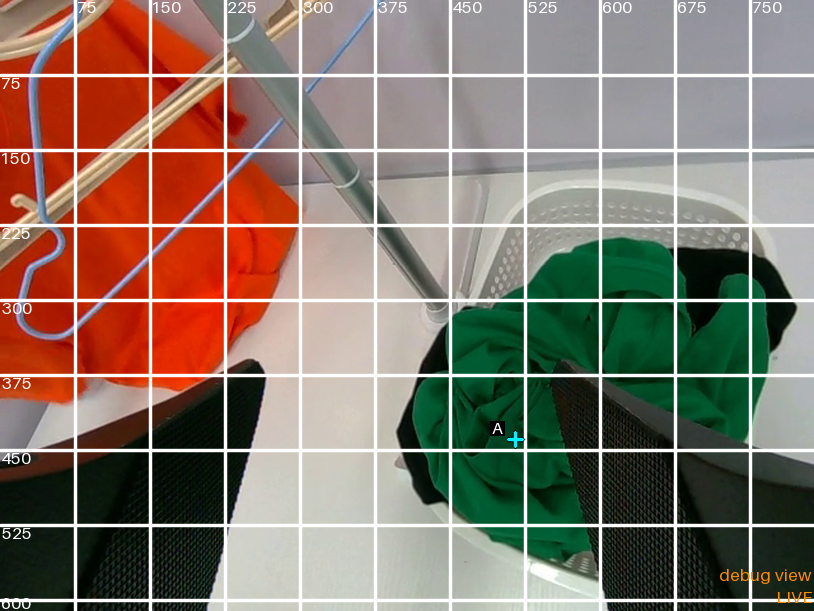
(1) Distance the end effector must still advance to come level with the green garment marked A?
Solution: approximately 6.6 centimetres
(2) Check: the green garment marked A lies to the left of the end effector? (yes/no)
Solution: no
